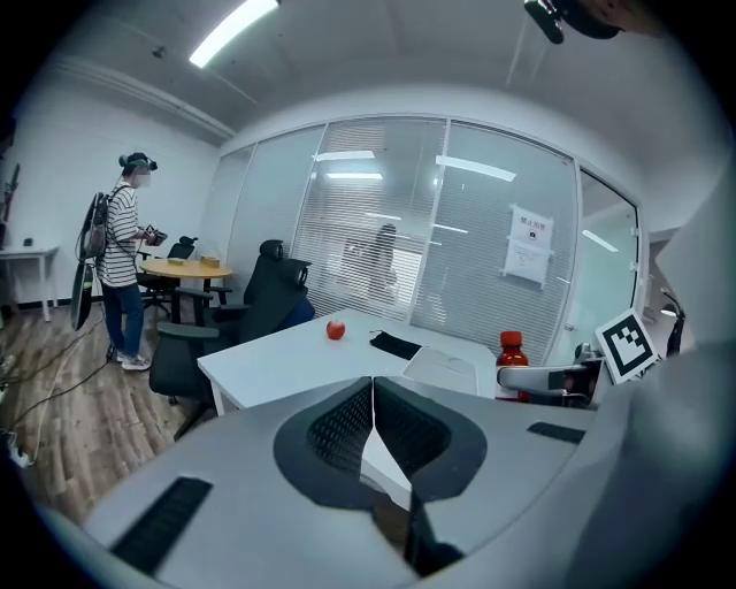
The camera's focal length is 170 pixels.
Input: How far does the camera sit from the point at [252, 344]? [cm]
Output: 47.7
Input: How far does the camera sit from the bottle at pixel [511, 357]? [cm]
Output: 18.1
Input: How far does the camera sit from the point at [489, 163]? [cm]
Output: 91.2
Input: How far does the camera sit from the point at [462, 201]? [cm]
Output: 99.3
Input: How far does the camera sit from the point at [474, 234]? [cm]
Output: 99.0
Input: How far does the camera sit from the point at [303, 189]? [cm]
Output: 130.1
